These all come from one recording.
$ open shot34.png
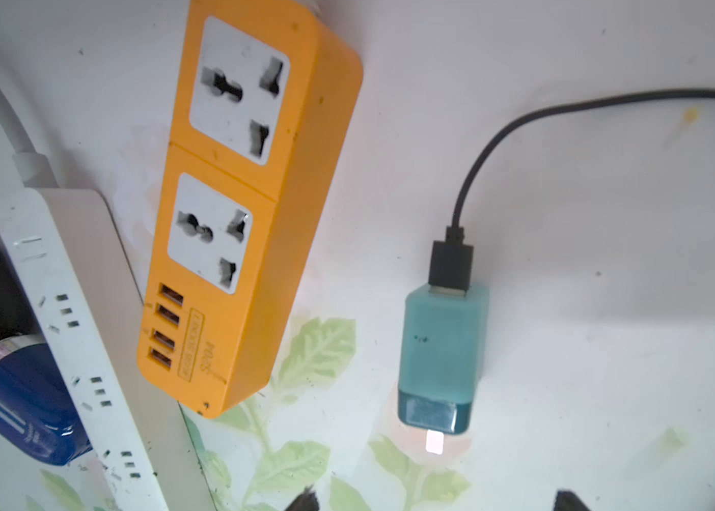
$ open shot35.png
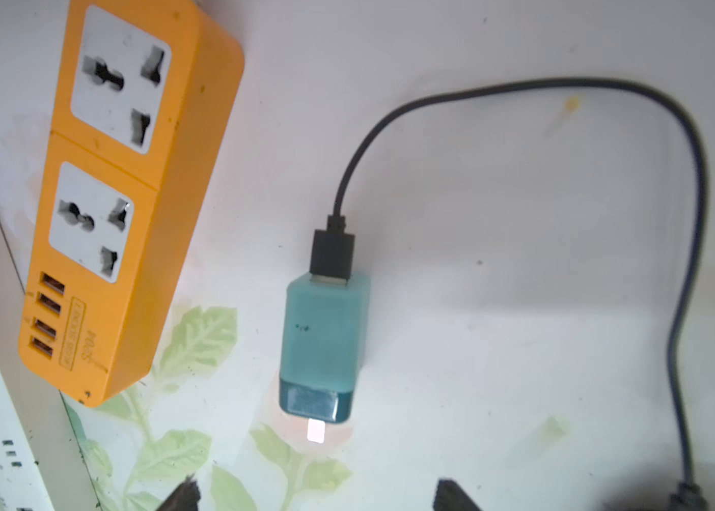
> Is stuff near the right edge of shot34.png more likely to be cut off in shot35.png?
no
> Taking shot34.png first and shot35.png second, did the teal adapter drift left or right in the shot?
left
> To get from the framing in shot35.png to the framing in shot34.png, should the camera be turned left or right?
left
